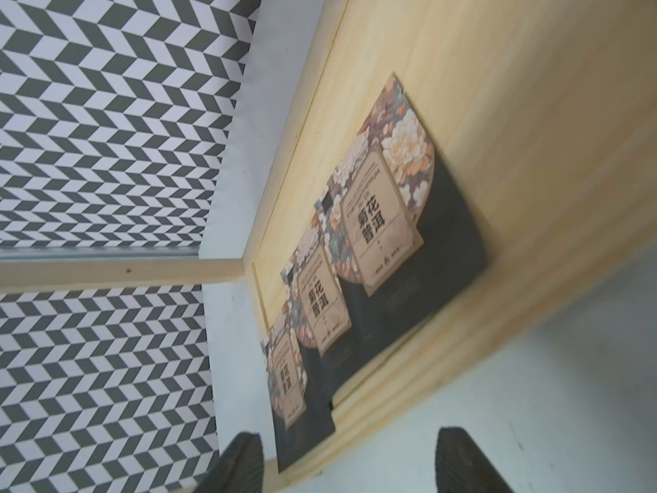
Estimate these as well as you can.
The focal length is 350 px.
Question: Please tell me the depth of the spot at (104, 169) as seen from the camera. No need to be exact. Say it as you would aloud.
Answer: Forty-nine centimetres.

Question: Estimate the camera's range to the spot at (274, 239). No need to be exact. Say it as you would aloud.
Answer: Twenty-seven centimetres.

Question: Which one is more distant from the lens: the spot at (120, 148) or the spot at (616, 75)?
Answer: The spot at (120, 148).

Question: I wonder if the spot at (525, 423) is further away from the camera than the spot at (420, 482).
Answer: No.

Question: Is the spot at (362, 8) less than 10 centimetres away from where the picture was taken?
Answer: No.

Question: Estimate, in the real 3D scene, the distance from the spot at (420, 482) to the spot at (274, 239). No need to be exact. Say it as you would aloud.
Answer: Seventeen centimetres.

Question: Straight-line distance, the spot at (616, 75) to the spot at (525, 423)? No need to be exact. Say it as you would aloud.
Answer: Ten centimetres.

